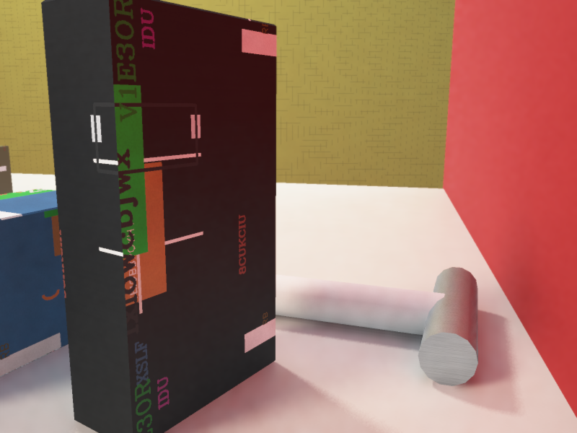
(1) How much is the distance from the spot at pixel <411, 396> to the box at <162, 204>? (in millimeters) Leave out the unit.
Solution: 141
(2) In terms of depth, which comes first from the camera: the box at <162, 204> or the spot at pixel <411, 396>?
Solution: box at <162, 204>
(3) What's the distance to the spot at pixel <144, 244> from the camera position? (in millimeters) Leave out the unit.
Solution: 196
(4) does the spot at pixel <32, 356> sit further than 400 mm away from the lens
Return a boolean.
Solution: false
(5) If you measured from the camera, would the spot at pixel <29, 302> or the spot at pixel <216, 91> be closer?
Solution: spot at pixel <216, 91>
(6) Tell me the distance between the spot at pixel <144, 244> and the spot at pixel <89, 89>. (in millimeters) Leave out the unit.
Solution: 57
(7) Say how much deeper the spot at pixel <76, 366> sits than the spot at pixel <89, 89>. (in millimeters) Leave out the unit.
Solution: 33
